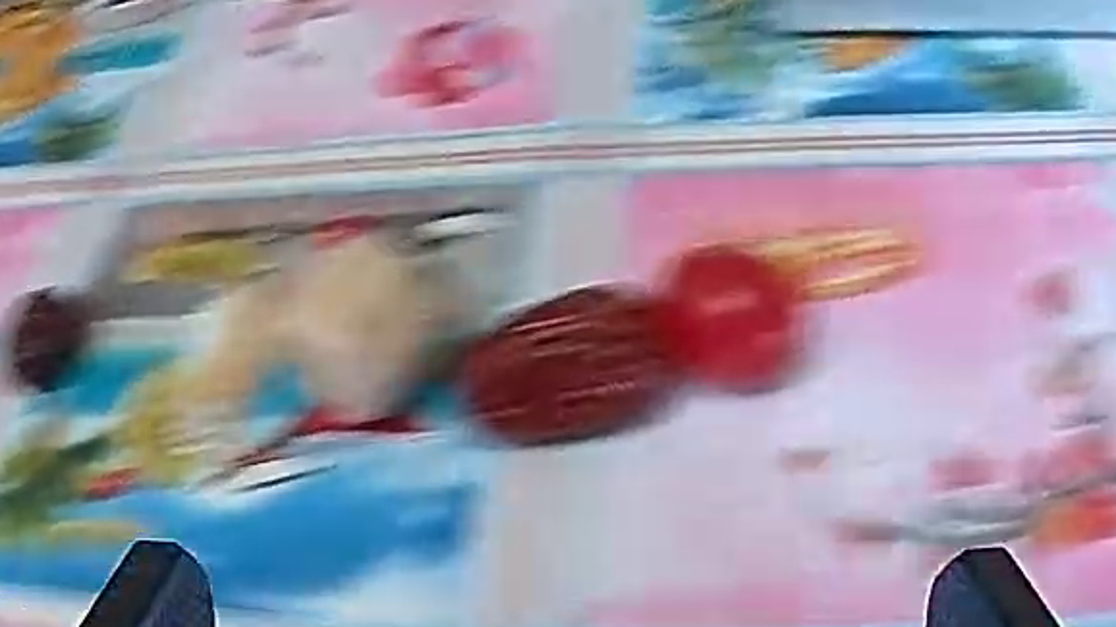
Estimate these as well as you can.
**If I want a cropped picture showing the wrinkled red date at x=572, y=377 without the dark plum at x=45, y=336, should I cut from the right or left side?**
Left.

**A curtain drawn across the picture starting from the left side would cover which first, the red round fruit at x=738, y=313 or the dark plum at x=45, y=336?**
The dark plum.

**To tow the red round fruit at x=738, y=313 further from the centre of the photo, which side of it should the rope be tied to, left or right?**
Right.

